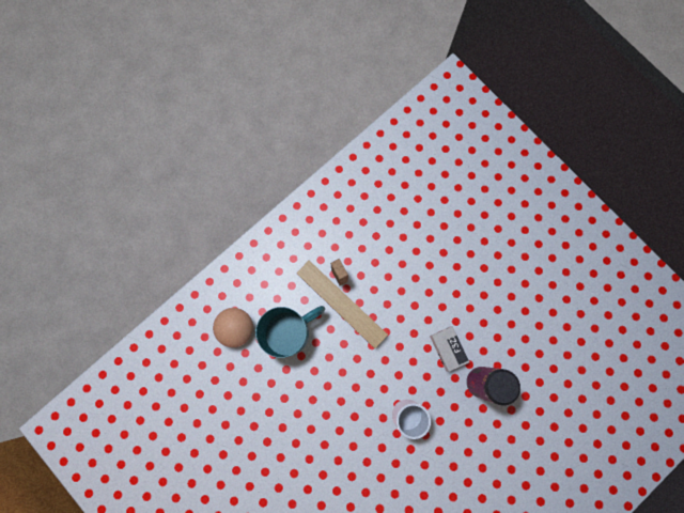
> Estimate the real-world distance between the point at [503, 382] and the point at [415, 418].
0.19 m.
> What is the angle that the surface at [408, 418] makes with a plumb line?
90°.
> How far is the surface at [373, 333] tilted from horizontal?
0°.
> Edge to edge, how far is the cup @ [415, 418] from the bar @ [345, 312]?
0.10 m.
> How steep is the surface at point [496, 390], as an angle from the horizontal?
1°.
